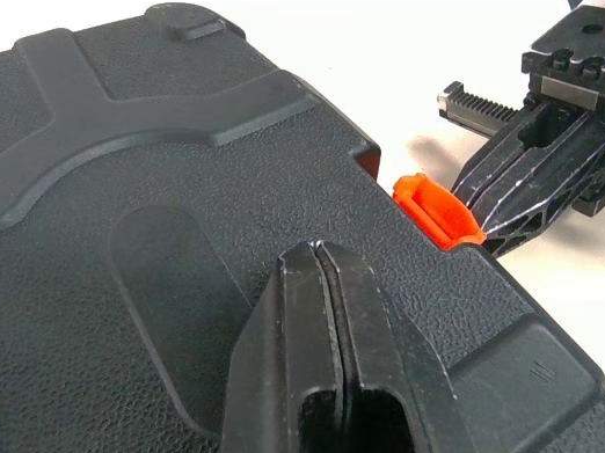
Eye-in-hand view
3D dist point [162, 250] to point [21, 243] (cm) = 3.3
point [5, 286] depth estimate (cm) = 9.5
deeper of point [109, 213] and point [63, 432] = point [109, 213]
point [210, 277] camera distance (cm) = 10.0
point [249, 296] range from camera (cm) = 9.7
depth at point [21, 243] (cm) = 10.2
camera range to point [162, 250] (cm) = 10.4
